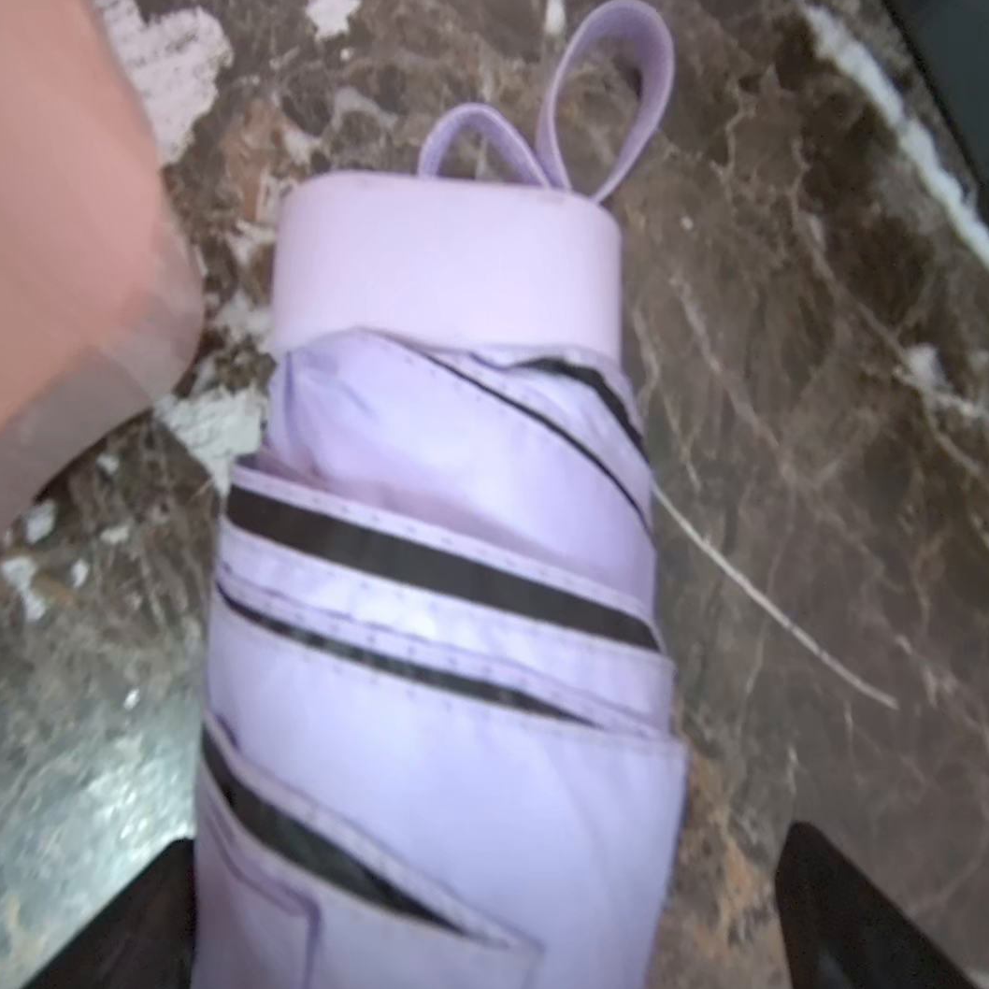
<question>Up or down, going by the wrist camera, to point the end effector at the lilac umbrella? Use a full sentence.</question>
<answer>In the camera picture, the jaws need to travel toward the lilac umbrella by going up.</answer>
